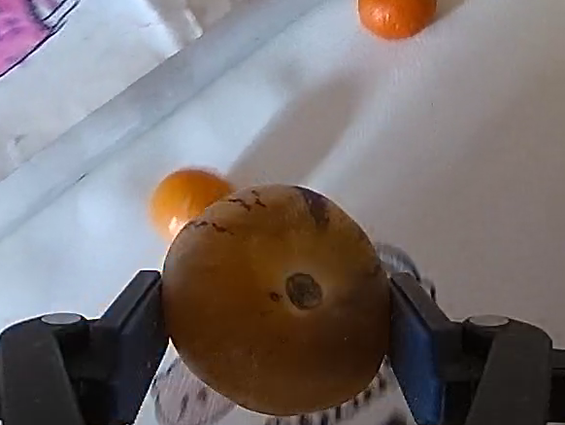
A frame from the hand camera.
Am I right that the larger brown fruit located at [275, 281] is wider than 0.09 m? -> no
